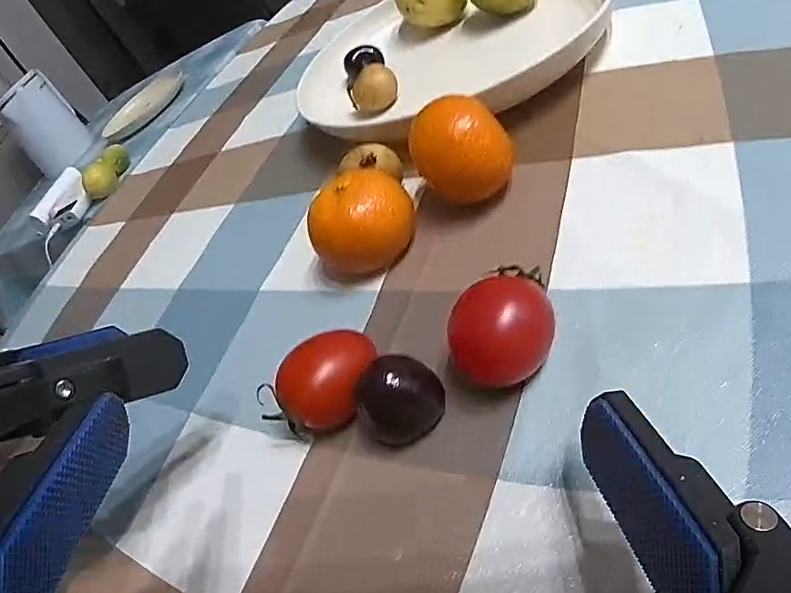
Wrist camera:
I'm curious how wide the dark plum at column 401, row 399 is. 24 mm
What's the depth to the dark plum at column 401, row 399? 151 mm
